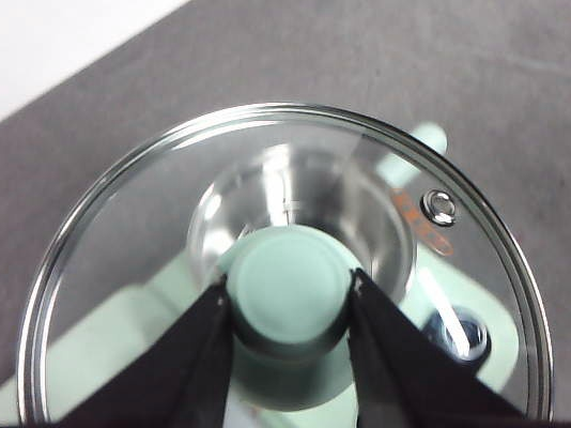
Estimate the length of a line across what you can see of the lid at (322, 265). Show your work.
True size ~ 15.3 cm
Edges: (43, 265), (526, 265)
Size in the image = 526 - 43 = 483 px
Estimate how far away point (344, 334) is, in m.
0.107
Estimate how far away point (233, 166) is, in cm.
18.0
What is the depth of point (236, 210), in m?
0.178
